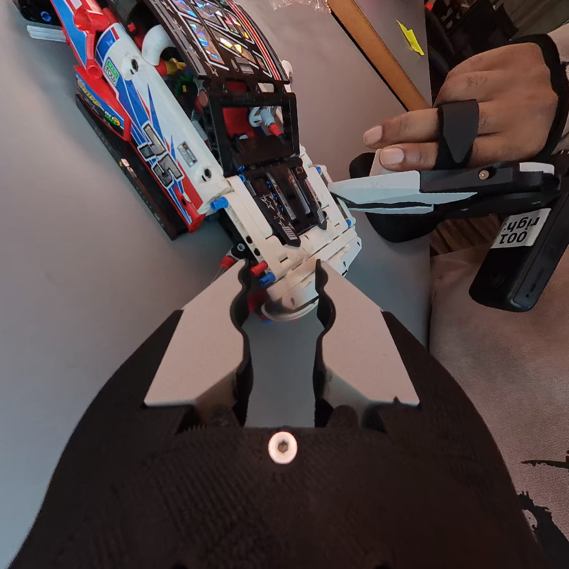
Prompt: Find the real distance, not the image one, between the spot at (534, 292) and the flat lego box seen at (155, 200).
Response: It's about 10.9in.

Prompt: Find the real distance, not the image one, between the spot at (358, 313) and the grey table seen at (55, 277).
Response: It's about 5.6in.

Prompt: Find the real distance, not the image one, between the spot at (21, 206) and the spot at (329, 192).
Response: It's about 7.0in.

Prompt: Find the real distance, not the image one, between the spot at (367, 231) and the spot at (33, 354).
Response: It's about 11.6in.

